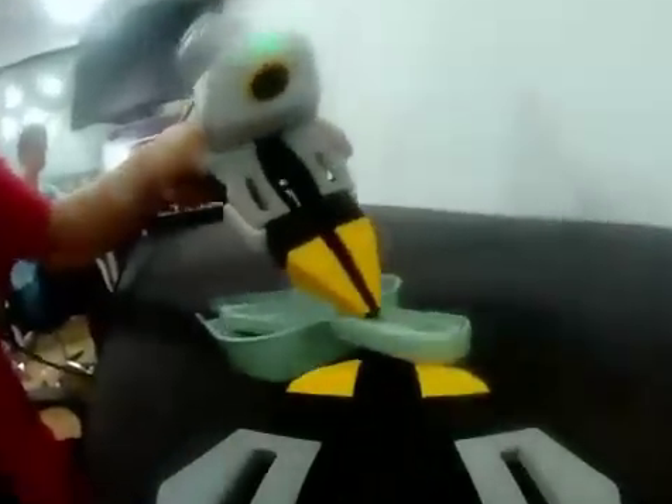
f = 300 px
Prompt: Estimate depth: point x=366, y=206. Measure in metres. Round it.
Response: 0.88 m

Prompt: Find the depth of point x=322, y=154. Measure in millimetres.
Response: 174 mm

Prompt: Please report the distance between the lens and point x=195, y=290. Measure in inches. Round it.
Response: 14 in

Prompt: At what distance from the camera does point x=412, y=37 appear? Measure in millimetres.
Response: 630 mm

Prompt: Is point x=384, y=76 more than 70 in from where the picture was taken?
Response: nope

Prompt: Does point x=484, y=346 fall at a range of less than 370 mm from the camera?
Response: yep

